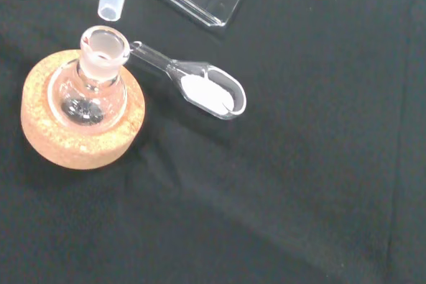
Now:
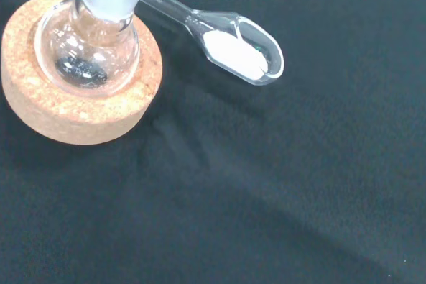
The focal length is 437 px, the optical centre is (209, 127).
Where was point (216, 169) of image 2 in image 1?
[188, 188]
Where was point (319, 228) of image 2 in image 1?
[270, 236]
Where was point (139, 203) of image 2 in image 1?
[125, 215]
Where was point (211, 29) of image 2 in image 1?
[187, 75]
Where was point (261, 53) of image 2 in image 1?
[229, 93]
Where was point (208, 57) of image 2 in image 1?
[185, 97]
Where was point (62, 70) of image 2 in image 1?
[68, 113]
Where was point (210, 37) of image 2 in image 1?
[186, 80]
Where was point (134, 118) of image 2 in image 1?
[122, 149]
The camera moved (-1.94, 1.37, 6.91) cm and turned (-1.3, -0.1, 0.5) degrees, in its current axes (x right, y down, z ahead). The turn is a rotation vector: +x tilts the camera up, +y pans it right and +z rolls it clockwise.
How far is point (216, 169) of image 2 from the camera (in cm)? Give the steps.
Match in image 1: (188, 188)
Lens distortion: small
With the camera's turn undone = (188, 188) rotated by (1.3, 0.1, -0.5) degrees = (189, 178)
Disparity in x = 189 − 216 = -27 px
Pixels from centre = 189 − 209 = -20 px
Depth = (focal length × move right − pixels from centre × move ahead) ÷ disparity = (437 × (-1.94) − (-20) × 6.91) ÷ (-27) = (-847.78 − (-138.2)) ÷ (-27) = -709.58 ÷ (-27) = 26.3 cm
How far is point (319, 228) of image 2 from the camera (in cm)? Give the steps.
Match in image 1: (270, 236)
Lens distortion: small
With the camera's turn undone = (270, 236) rotated by (1.3, 0.1, -0.5) degrees = (271, 225)
Disparity in x = 271 − 319 = -48 px
Pixels from centre = 271 − 209 = 62 px
Depth = (focal length × move right − pixels from centre × move ahead) ÷ disparity = (437 × (-1.94) − 62 × 6.91) ÷ (-48) = (-847.78 − 428.42) ÷ (-48) = -1276.2 ÷ (-48) = 26.6 cm
